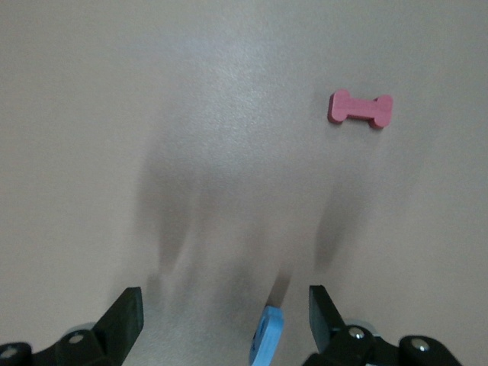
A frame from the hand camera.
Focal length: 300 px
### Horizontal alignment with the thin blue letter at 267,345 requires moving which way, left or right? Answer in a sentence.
To bring the tool in line with the thin blue letter at 267,345, nudge it right.

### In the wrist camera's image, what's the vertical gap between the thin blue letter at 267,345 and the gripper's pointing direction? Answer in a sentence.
The gripper's vertical error to the thin blue letter at 267,345, expressed in its own frame, is 2.3cm down.

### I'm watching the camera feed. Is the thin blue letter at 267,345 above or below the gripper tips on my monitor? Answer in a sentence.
The thin blue letter at 267,345 appears below the gripper tips in the picture.

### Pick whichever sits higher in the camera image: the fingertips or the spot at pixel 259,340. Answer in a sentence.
In the camera image, the fingertips appear higher than the spot at pixel 259,340.

